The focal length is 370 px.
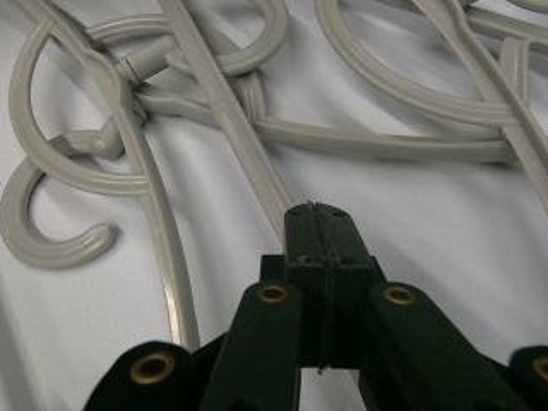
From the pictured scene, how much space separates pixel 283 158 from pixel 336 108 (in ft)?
0.113

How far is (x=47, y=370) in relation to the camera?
0.136 metres

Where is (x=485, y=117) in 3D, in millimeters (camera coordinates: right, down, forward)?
(82, -34, 142)

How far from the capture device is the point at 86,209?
0.162 meters

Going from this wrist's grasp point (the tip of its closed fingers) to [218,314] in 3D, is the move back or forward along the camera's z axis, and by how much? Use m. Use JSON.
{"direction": "forward", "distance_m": 0.025}

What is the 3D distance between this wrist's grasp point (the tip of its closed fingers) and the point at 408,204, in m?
0.055

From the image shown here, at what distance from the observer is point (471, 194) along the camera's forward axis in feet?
0.474

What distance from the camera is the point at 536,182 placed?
0.135 meters

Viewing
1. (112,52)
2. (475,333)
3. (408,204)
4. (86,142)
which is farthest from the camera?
(112,52)

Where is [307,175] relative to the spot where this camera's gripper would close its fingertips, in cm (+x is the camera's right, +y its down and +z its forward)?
(0.4, -2.1, 4.4)

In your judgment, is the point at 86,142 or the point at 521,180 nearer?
the point at 521,180

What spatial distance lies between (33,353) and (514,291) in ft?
0.581

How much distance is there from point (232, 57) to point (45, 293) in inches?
4.89

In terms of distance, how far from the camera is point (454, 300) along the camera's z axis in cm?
13.0

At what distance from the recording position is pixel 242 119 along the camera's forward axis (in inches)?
5.97

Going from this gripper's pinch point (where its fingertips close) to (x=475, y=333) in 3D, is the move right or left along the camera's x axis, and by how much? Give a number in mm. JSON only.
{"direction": "right", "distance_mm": 59}

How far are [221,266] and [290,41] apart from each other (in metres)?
0.118

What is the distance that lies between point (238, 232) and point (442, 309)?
80 millimetres

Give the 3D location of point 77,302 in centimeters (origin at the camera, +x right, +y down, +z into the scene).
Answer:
(-7.7, 3.8, 14.5)

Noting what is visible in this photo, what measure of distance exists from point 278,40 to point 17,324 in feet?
0.518

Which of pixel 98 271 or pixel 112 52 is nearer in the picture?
pixel 98 271

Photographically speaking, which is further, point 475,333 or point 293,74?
point 293,74

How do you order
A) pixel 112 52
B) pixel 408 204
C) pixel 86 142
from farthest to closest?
pixel 112 52 → pixel 86 142 → pixel 408 204

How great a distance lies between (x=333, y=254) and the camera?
0.079 m

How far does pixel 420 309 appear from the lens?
6.6 centimetres

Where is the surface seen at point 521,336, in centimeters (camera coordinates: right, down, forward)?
(8.2, 4.4, 12.2)

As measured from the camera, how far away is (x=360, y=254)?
7.9cm
